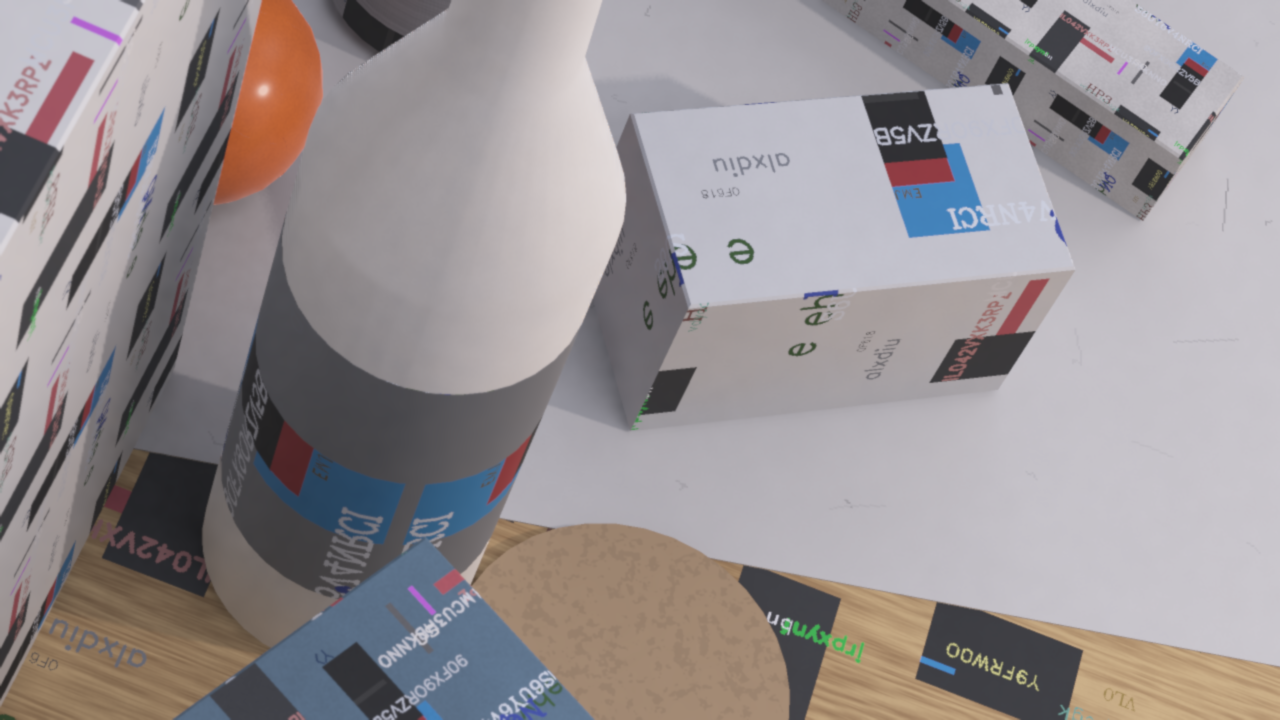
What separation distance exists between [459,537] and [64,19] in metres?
0.262

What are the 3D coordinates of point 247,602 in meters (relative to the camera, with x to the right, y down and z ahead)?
(-0.106, 0.065, 0.904)

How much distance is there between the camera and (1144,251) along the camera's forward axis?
1.055 m

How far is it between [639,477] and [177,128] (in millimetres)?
251

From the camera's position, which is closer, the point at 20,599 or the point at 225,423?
the point at 20,599

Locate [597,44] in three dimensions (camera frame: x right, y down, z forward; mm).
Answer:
(-13, -98, 1046)

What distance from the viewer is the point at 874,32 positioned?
1072mm

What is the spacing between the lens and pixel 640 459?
972mm

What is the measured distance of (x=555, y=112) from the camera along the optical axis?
28.96 inches

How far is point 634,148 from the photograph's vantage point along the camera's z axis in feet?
3.108

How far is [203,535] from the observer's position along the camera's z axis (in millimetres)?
924

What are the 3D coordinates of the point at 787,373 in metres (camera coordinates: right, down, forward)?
(0.043, 0.004, 0.968)

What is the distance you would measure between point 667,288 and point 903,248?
2.70 inches

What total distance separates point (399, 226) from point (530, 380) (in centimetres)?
6.7

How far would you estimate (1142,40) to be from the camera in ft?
3.452

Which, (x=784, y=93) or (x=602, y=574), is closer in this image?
(x=602, y=574)

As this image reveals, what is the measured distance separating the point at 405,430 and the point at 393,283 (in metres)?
0.058

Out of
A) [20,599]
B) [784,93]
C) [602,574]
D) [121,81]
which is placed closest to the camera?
[121,81]

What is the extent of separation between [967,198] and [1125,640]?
13.8cm

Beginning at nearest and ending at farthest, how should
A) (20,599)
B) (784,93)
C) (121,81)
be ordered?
(121,81) < (20,599) < (784,93)

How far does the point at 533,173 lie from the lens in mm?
742

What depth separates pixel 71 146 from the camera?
63.2 centimetres
